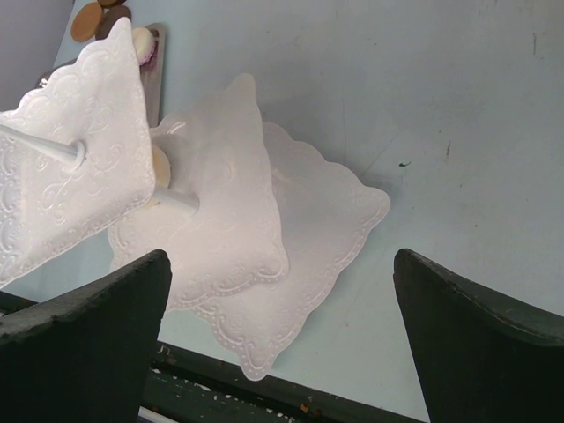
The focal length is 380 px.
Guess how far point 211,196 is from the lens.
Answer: 34.5cm
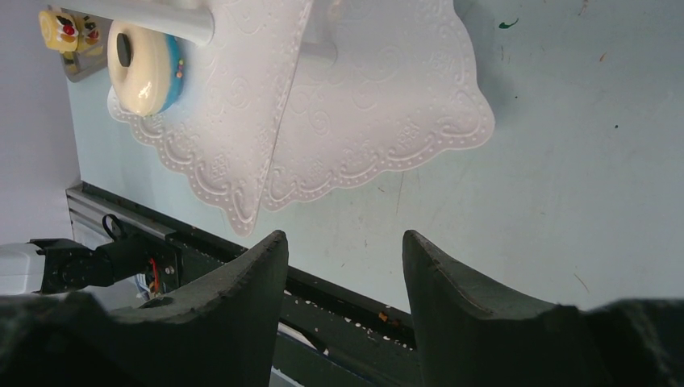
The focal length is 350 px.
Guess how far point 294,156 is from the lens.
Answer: 36.2cm
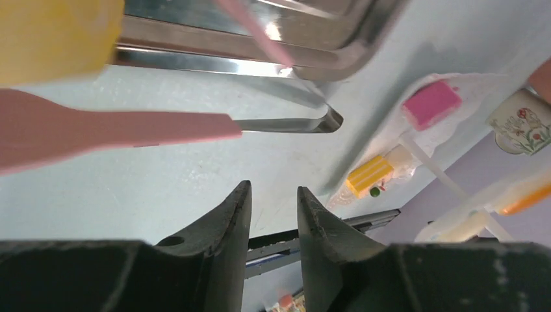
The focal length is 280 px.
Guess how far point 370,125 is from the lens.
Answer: 34.3cm
